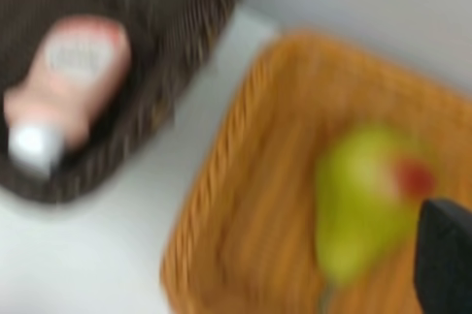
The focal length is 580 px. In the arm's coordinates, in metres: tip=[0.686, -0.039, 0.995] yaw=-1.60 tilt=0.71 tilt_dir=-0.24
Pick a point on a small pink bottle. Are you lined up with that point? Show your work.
Small pink bottle: at (82, 59)
Where the gripper would land if lowered vertically: (111, 258)
Offset right in the picture ≈ -0.025 m
Offset up in the picture ≈ 0.114 m
Picture right, in the arm's axes = (cos(yaw), sin(yaw)) = (cos(-1.60), sin(-1.60)) = (-0.029, -1.000)
Picture up, in the arm's axes = (-sin(yaw), cos(yaw)) = (1.000, -0.029)
Move = offset right × picture right + offset up × picture up = -0.025 × (-0.029, -1.000) + 0.114 × (1.000, -0.029) = (0.115, 0.022) m
New position = tip + move = (0.686, -0.039) + (0.115, 0.022) = (0.801, -0.017) m
Distance to move = √(0.115² + 0.022²) = 0.117 m
Lined up (within 0.02 m)? 0.117 ≥ 0.02, so no
